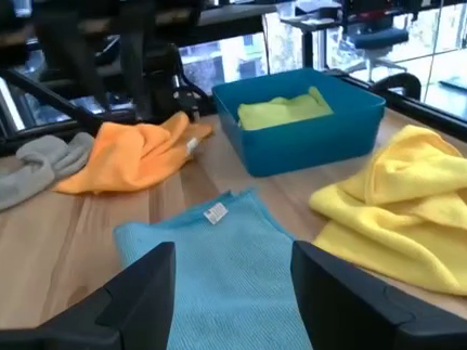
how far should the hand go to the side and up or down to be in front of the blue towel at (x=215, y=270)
0.2cm left, then 11.5cm down

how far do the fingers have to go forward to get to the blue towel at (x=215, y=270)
17.4cm

